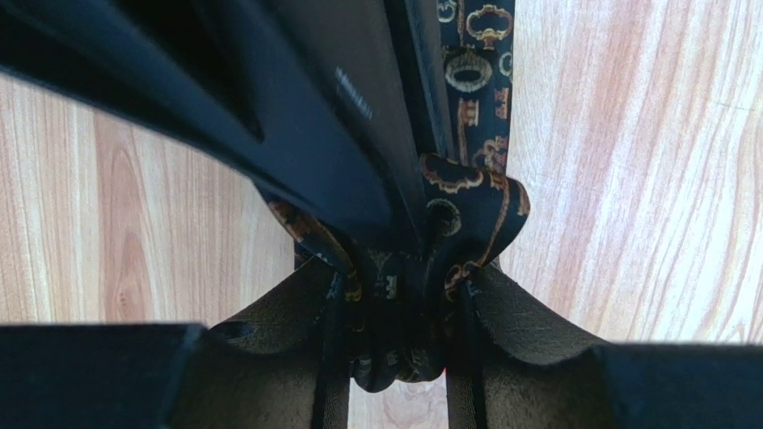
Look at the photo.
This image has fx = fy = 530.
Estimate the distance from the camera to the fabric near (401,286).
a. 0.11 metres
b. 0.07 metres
a
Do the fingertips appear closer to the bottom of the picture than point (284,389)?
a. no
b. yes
a
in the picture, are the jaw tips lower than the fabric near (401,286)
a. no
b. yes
a
